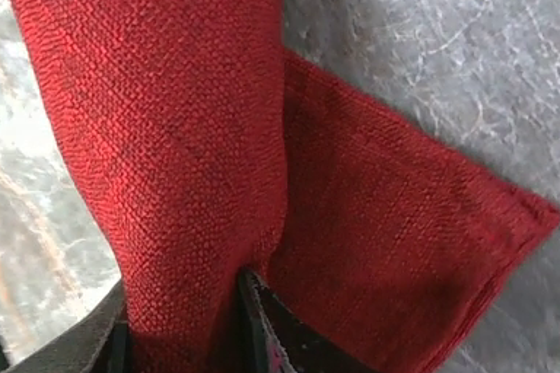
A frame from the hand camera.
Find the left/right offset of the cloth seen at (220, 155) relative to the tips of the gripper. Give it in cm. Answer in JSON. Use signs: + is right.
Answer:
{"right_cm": 0.5}
